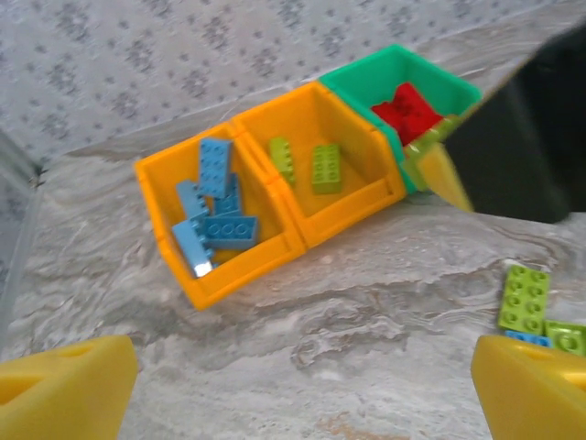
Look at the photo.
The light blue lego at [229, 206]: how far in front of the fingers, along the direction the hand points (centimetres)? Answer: About 31.1 cm, forward only.
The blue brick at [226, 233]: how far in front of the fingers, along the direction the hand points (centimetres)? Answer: About 28.3 cm, forward only.
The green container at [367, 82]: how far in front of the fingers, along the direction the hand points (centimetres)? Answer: About 42.9 cm, forward only.
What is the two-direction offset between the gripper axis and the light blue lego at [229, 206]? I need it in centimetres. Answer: The gripper should go 8.3 cm to the left and 9.3 cm down.
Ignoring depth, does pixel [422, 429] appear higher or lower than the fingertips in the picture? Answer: In the picture, pixel [422, 429] appears lower than the fingertips.
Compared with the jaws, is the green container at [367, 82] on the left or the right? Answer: Right.
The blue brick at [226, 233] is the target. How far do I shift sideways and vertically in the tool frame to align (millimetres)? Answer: To line the gripper up with the blue brick at [226, 233] in its own frame, it should move 83 mm to the left and 112 mm down.
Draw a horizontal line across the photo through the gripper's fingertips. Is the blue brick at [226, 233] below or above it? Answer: The blue brick at [226, 233] appears above the gripper's fingertips in the photo.
